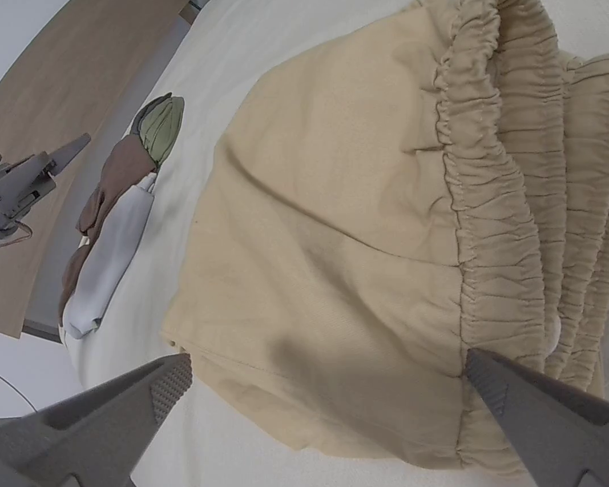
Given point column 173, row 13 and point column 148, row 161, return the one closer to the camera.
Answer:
point column 148, row 161
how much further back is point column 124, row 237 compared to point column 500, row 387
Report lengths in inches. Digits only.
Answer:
13.8
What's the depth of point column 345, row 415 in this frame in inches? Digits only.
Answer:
4.4
